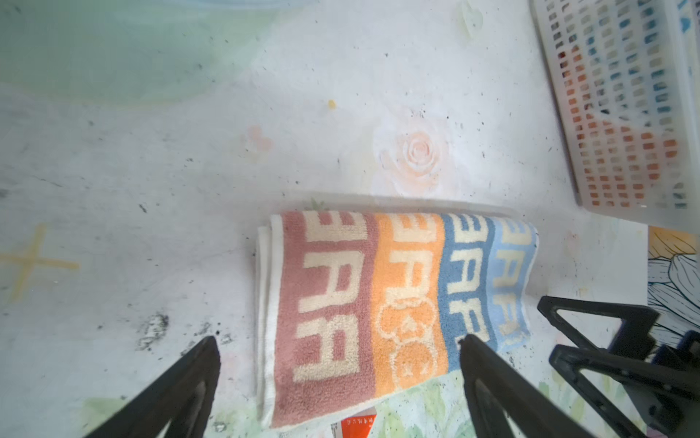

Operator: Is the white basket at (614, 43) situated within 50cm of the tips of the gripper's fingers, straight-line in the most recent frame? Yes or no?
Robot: yes
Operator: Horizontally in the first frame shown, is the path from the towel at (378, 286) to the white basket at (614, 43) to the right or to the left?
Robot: right
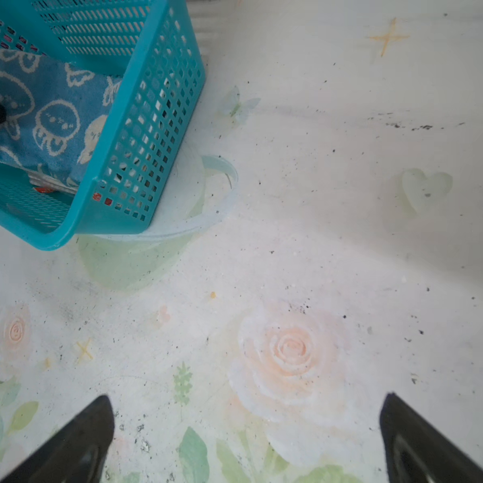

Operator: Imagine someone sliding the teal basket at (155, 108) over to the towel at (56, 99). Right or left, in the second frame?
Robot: left
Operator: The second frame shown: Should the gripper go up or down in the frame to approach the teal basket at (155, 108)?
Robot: up
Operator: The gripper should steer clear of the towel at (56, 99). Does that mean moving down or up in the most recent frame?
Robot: down
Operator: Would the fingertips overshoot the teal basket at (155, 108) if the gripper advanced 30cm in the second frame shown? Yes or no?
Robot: yes
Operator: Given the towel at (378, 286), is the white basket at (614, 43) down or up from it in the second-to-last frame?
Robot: up
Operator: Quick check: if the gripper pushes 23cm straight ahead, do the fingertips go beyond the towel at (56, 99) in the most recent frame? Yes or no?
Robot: no
